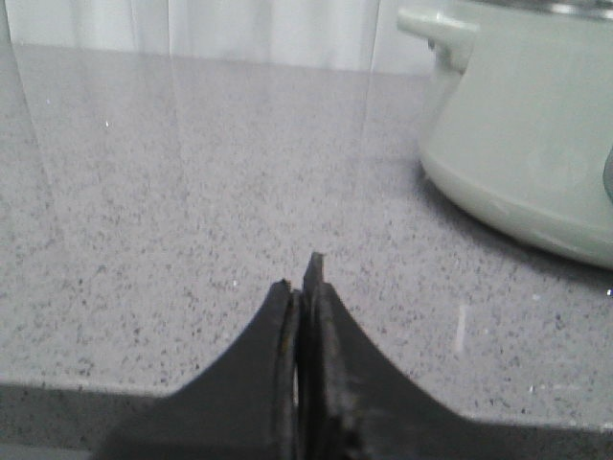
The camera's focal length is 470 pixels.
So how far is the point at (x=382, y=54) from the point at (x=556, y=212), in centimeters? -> 54.7 centimeters
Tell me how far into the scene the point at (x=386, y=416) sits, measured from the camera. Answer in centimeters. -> 6.3 centimeters
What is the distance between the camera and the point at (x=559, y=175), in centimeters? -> 24.6 centimeters
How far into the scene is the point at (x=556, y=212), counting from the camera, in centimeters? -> 25.2 centimeters
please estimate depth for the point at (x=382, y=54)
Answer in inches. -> 29.1 inches
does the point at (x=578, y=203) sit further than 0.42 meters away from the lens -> Nope
